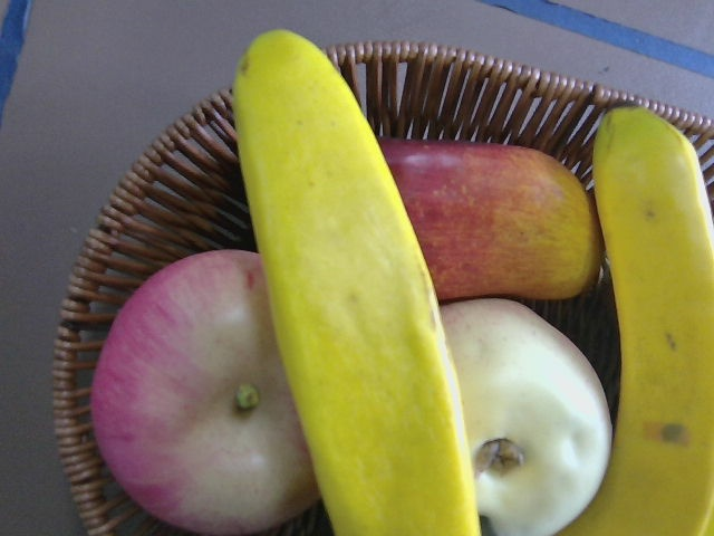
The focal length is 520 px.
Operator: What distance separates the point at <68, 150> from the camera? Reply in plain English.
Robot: It's about 0.208 meters away.
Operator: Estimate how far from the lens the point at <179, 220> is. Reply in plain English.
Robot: I'd estimate 0.184 meters.
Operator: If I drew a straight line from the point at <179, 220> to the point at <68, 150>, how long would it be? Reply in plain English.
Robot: Estimated: 0.065 meters.
